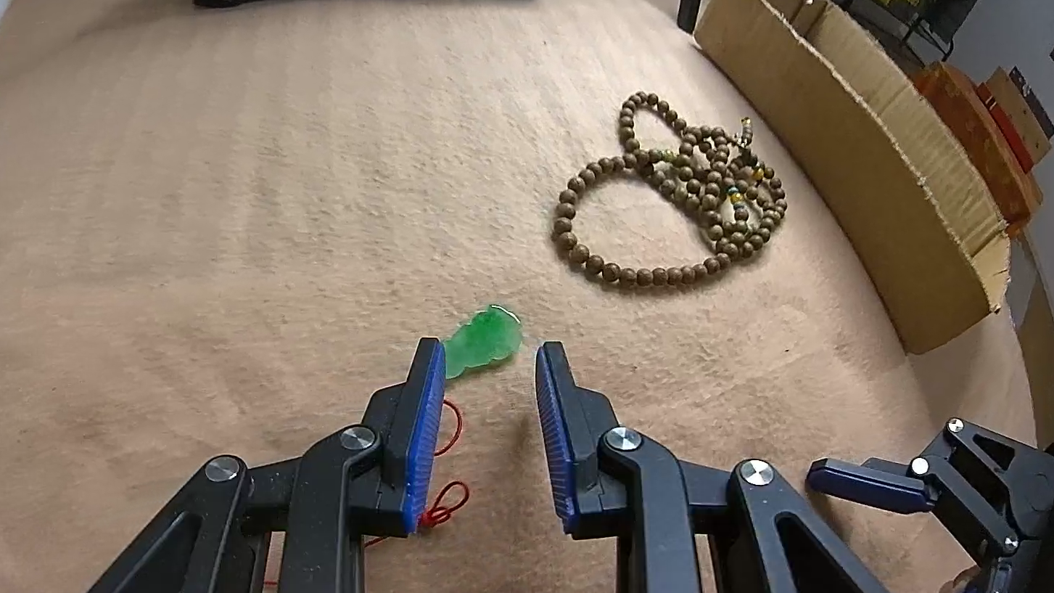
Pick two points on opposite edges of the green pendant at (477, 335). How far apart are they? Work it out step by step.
Actual span ≈ 1.6 cm
Opposite edges: (471, 317), (488, 364)
Span in the image = sqrt((488 - 471)^2 + (364 - 317)^2) = 50 px
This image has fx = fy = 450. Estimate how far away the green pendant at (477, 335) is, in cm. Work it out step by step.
Distance = focal length * actual span / span in the image = 450 * 1.6 / 50 = 14.4 cm
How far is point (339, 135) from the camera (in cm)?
17.3
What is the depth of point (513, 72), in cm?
21.0
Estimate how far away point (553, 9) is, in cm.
25.3
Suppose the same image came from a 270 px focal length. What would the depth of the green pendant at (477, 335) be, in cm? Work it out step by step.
Distance = focal length * actual span / span in the image = 270 * 1.6 / 50 = 8.6 cm
